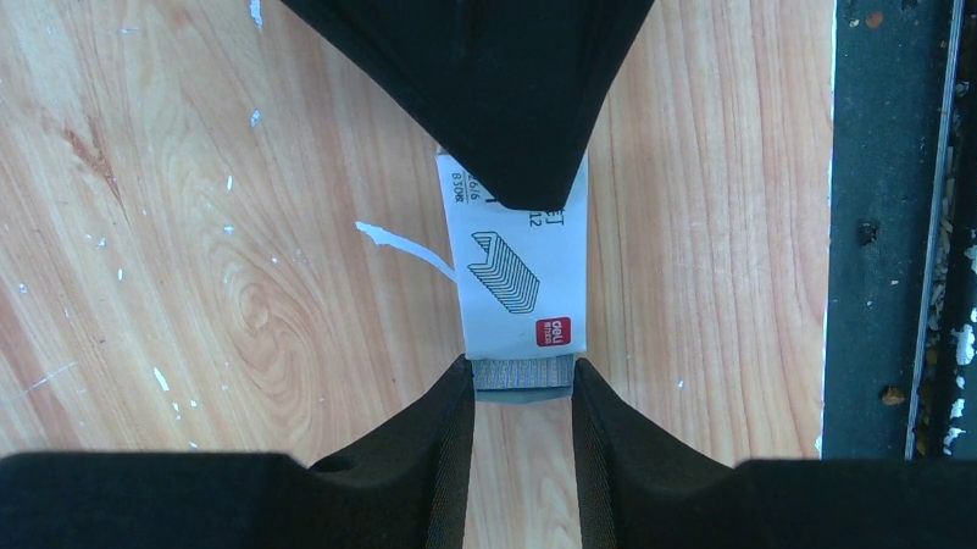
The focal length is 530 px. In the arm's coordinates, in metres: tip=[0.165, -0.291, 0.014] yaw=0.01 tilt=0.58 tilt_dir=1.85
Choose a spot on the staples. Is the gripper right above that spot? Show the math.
Staples: pixel (522, 375)
Where the gripper would land: (524, 363)
Error right in the picture ~ 0.002 m
Error up in the picture ~ 0.003 m
Picture right, in the arm's axes = (cos(yaw), sin(yaw)) = (cos(0.01), sin(0.01)) = (1.000, 0.010)
Picture up, in the arm's axes = (-sin(yaw), cos(yaw)) = (-0.010, 1.000)
Move = error right * picture right + error up * picture up = 0.002 * (1.000, 0.010) + 0.003 * (-0.010, 1.000) = (0.002, 0.003) m
Goal = tip + move = (0.165, -0.291) + (0.002, 0.003) = (0.167, -0.288) m
Distance to move = sqrt(0.002**2 + 0.003**2) = 0.004 m
Lined up (within 0.02 m)? 0.004 < 0.02, so yes
